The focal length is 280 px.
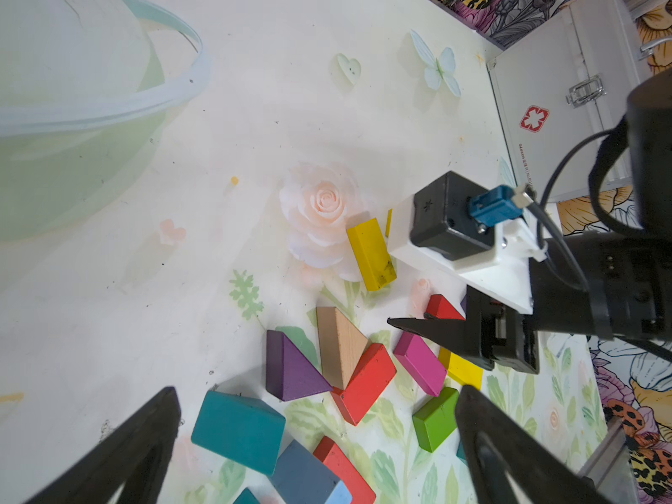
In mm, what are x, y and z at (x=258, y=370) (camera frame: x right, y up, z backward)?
(-58, -82, -208)

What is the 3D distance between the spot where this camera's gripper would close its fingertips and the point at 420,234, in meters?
0.09

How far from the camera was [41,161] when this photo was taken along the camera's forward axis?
0.15 m

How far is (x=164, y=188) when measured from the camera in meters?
0.19

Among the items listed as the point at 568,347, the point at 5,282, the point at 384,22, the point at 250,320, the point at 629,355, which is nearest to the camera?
the point at 5,282

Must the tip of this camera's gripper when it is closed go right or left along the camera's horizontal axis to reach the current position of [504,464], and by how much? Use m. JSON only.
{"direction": "right", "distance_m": 0.049}

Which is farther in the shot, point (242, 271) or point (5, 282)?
point (242, 271)

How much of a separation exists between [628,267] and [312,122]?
9.75 inches

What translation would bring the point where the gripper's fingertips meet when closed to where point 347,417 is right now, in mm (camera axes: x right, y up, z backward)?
(13, -79, -140)

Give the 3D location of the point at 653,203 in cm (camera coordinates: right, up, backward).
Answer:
(14.5, 2.1, -13.6)

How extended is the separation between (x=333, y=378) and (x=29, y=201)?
0.22 m

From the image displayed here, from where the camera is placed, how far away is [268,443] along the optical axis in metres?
0.17

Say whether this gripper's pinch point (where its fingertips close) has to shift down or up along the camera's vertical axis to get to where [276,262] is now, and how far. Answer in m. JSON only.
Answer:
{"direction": "up", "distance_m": 0.040}

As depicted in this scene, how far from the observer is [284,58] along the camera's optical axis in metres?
0.27

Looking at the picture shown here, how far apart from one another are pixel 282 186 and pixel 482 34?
60.1 cm

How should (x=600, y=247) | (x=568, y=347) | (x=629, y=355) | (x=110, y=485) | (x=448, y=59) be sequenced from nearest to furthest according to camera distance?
1. (x=110, y=485)
2. (x=600, y=247)
3. (x=448, y=59)
4. (x=568, y=347)
5. (x=629, y=355)

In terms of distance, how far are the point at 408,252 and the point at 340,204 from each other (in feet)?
0.43

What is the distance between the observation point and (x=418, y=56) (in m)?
0.40

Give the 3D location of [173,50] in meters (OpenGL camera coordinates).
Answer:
(-0.125, 0.146, -0.207)

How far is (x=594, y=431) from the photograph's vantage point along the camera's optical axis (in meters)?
0.52

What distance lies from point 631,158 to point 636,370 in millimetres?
678

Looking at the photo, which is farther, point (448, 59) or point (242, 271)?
point (448, 59)

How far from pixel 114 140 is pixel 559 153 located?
1.871 ft

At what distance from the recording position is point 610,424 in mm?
586

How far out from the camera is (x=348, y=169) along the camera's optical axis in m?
0.29

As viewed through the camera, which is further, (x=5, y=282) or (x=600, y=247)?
(x=600, y=247)

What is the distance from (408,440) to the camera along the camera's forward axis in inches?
11.05
